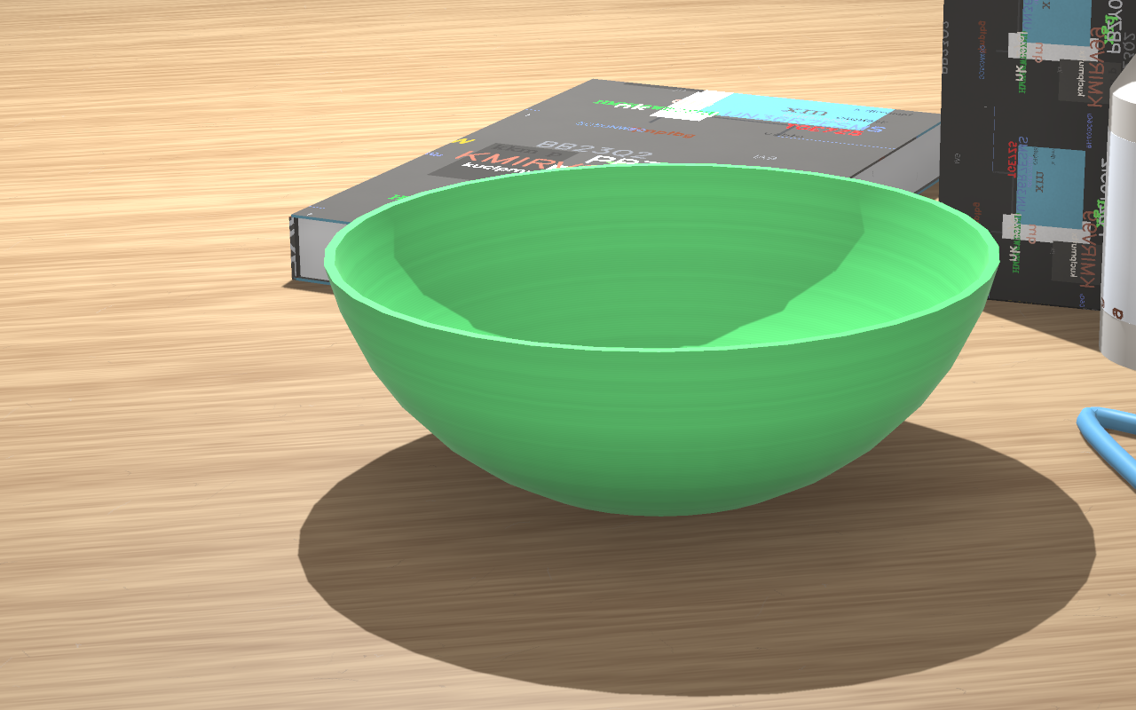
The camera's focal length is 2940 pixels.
How far does the camera sit from pixel 248,8?
a: 1.510 m b: 2.386 m c: 5.959 m d: 3.771 m
=> a: 1.510 m
Please compute the straight-line distance between pixel 627,77 and the bowl at 662,292.
a: 0.654 m b: 0.434 m
=> b: 0.434 m
Which is closer: the bowl at 662,292, pixel 737,154?
a: the bowl at 662,292 b: pixel 737,154
=> a: the bowl at 662,292
Between pixel 864,216 and pixel 772,344, what's closest to the camera?
a: pixel 772,344 b: pixel 864,216
=> a: pixel 772,344
In this image, which is closer: pixel 1064,286 or pixel 1022,603?
a: pixel 1064,286 b: pixel 1022,603
=> b: pixel 1022,603
How distant is pixel 772,344 from pixel 248,8?
a: 0.520 m b: 0.216 m c: 0.806 m d: 0.335 m
=> c: 0.806 m
